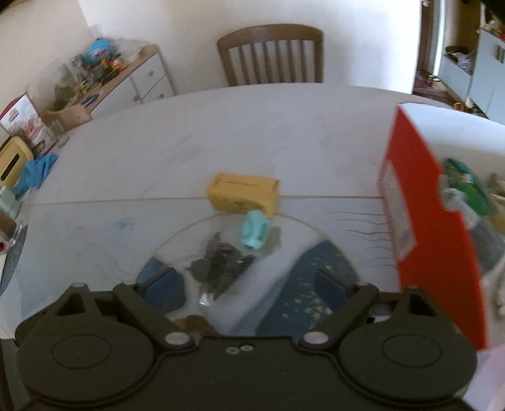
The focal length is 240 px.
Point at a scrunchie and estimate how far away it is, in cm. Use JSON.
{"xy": [193, 324], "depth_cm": 19.3}
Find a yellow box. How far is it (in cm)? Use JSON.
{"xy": [243, 194], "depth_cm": 24.0}
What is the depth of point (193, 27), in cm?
82.5
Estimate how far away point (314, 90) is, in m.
0.398
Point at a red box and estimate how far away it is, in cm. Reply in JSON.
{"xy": [432, 228], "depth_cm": 13.1}
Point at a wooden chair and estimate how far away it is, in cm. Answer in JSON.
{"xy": [271, 33], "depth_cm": 78.0}
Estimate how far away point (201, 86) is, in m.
1.105
